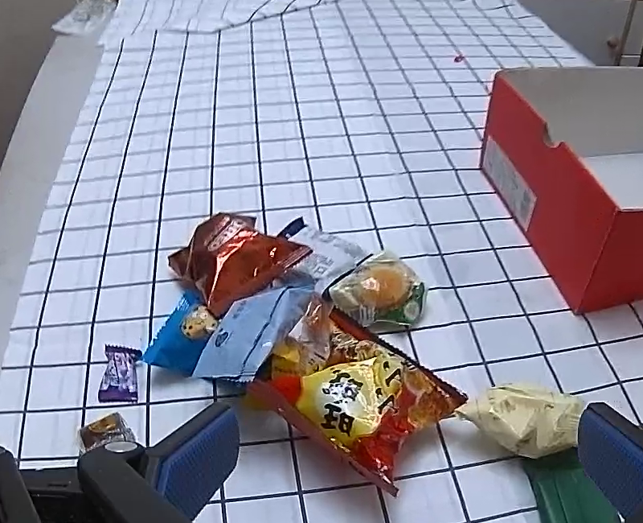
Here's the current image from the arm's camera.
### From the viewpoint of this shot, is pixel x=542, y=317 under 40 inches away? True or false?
True.

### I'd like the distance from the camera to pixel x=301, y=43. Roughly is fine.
32 inches or so.

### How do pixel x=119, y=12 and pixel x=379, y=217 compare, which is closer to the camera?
I'd say pixel x=379, y=217.

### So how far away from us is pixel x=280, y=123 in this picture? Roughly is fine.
Roughly 26 inches.

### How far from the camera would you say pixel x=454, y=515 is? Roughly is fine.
Depth: 13 inches.

